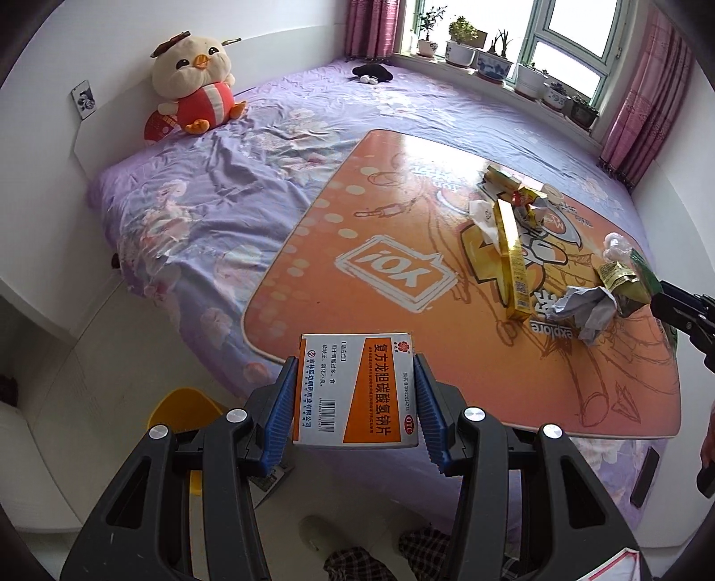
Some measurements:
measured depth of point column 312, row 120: 34 inches.
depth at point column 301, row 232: 9 inches.
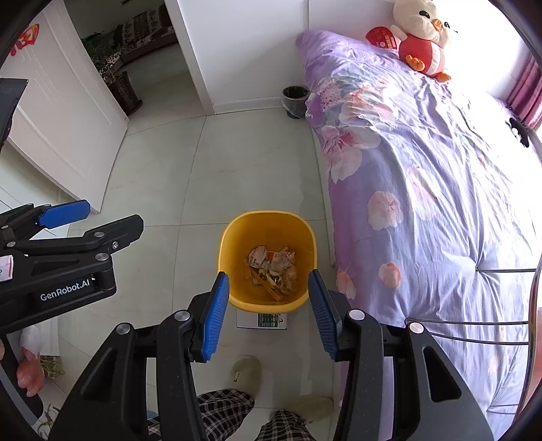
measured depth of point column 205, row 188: 39 inches.
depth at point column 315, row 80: 23 inches.
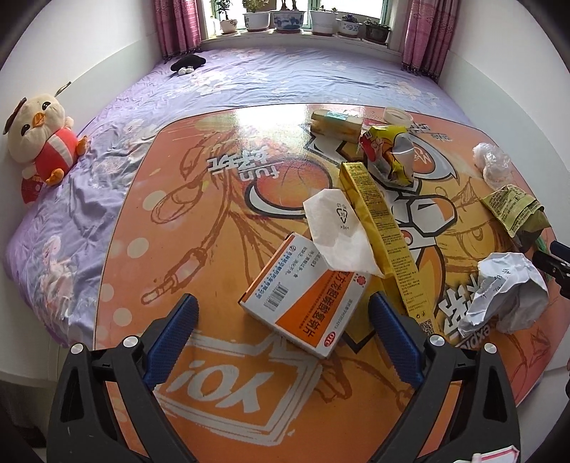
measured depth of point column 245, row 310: 4 inches.
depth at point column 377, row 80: 36 inches.
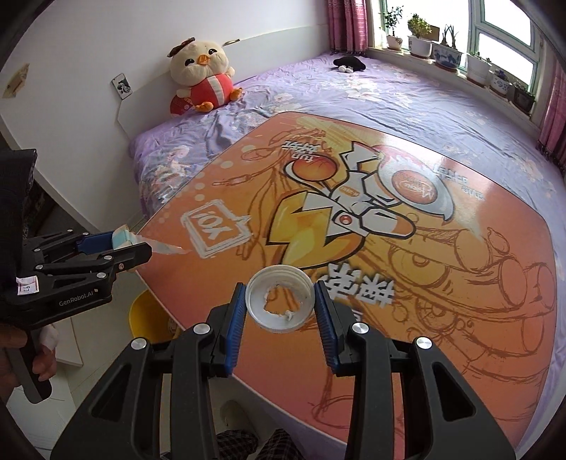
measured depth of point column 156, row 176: 28 inches.
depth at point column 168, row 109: 41 inches.
